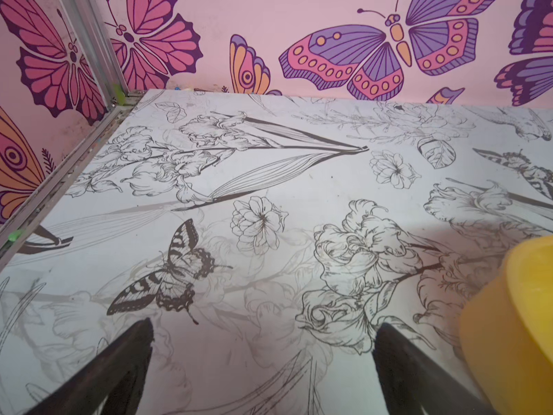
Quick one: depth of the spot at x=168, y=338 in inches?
Roughly 6.4 inches.
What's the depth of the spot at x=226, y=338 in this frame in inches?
Close to 6.5 inches.
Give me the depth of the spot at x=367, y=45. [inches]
That's 14.3 inches.
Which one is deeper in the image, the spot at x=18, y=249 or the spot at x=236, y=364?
The spot at x=18, y=249 is the more distant one.
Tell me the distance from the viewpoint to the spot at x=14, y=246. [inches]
It's roughly 8.1 inches from the lens.
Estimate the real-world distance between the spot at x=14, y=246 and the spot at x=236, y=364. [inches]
Looks like 9.1 inches.
